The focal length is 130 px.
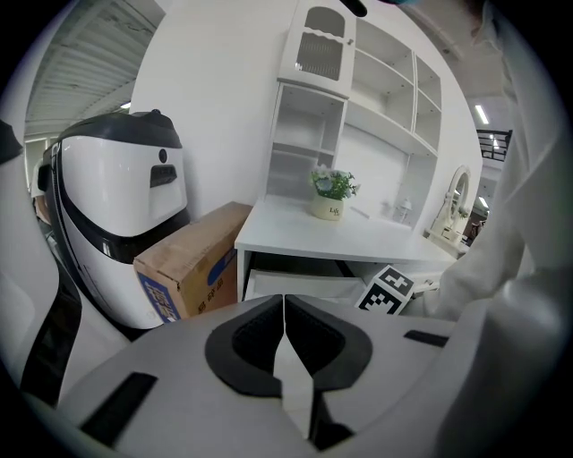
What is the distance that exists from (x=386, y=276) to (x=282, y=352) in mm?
272

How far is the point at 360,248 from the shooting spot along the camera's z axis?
0.313 m

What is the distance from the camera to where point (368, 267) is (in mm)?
383

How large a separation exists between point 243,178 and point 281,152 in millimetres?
265

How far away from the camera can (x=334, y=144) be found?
1.654 ft

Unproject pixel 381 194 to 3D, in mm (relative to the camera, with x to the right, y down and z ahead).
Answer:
(693, -255, 826)

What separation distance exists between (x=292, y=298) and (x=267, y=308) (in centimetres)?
2.2

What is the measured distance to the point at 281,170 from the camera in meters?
0.736

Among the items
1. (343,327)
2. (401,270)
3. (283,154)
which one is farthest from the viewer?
(283,154)

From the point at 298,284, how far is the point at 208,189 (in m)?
0.757

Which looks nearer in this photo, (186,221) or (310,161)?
(186,221)

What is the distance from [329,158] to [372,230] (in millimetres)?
352

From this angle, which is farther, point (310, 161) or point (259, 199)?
point (310, 161)

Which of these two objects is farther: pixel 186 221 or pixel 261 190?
pixel 186 221

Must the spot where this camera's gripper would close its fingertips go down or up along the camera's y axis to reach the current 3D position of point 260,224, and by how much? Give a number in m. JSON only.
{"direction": "up", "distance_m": 0.069}

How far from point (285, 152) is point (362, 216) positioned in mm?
554

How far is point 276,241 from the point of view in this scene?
277 millimetres

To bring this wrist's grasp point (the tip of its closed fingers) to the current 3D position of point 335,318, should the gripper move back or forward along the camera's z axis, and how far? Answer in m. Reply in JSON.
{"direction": "back", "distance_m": 0.044}

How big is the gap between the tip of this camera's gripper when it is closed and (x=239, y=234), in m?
0.197

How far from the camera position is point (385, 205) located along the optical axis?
0.863 metres

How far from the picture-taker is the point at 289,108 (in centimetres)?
57.5

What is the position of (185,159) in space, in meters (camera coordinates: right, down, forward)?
(-0.600, -0.430, 0.659)

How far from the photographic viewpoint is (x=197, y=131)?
598 mm

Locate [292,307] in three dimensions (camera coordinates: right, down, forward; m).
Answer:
(0.006, 0.057, 0.092)

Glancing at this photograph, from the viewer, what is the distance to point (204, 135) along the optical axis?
61.2 cm

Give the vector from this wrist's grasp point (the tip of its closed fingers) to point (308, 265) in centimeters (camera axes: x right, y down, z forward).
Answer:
(9.3, 9.6, 44.8)

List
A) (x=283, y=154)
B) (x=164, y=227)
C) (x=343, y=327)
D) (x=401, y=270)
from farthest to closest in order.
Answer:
(x=283, y=154) → (x=164, y=227) → (x=401, y=270) → (x=343, y=327)
